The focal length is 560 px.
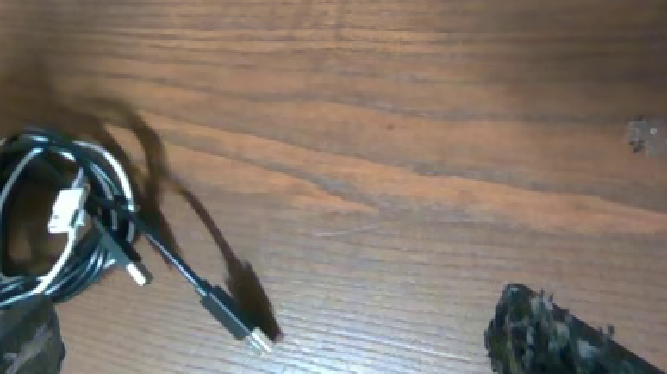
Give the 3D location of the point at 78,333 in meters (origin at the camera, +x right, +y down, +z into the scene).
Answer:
(-0.144, 0.083, 0.306)

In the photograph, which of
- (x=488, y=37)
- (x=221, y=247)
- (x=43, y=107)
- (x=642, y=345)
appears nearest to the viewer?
(x=642, y=345)

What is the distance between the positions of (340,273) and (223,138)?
0.093 meters

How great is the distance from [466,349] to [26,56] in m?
0.311

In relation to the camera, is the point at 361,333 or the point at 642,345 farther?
the point at 361,333

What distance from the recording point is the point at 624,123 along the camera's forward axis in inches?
9.55

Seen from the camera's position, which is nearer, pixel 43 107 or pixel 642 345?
pixel 642 345

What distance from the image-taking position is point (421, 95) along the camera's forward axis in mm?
266

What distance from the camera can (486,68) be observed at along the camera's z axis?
259mm

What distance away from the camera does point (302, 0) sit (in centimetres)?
28.8

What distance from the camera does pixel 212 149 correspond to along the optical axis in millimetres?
294

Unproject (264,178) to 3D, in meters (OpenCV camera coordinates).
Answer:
(-0.036, -0.005, 0.284)

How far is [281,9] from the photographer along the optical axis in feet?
0.953

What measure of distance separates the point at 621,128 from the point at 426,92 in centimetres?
8.0

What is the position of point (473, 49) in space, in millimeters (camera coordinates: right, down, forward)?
(63, -64, 262)

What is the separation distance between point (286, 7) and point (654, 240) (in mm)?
196

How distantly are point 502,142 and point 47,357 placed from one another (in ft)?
0.693

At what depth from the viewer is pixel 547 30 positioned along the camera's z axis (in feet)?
0.832

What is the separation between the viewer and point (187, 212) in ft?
0.967

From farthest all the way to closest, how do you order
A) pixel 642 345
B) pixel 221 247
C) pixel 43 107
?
pixel 43 107, pixel 221 247, pixel 642 345

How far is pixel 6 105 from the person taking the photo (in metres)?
0.340

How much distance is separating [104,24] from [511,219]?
0.254 metres

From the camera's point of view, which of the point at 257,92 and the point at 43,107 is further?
the point at 43,107
